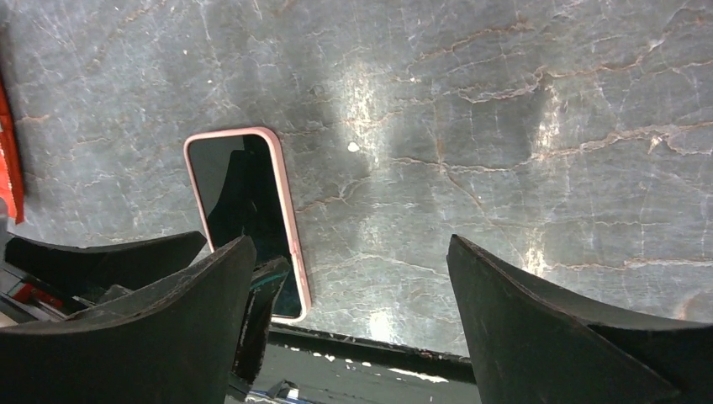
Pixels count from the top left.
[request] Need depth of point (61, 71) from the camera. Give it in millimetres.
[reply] 294 millimetres, roughly.
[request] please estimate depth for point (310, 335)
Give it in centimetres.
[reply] 30.2 centimetres.
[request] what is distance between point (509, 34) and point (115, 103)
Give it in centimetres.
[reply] Estimated: 28.8 centimetres.
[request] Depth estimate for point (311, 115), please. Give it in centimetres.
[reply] Its depth is about 23.3 centimetres.
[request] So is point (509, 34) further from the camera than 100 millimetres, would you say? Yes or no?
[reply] yes
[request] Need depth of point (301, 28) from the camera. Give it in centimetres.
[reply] The depth is 21.6 centimetres.
